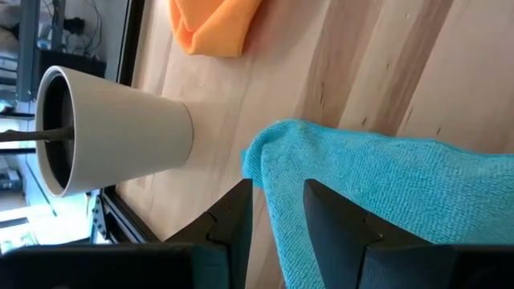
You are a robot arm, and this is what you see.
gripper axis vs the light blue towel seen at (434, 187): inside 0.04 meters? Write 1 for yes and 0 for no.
0
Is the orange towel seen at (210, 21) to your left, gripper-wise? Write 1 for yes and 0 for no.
1
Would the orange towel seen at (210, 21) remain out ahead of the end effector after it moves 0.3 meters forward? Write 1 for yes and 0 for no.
0
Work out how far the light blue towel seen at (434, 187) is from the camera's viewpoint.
0.135 meters
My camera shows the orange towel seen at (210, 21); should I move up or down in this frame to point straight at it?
up
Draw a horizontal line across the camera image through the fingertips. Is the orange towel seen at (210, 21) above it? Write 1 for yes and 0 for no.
1
